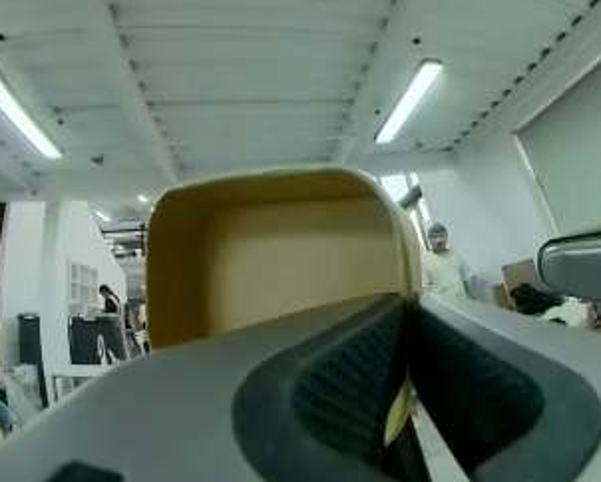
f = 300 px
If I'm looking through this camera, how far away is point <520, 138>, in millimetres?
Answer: 2942
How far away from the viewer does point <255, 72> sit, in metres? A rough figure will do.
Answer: 2.24
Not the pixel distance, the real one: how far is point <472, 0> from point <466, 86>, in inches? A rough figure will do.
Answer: 49
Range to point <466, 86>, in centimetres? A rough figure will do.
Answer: 258
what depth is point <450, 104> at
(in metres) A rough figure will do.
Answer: 2.90
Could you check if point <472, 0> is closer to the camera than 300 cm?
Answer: Yes.
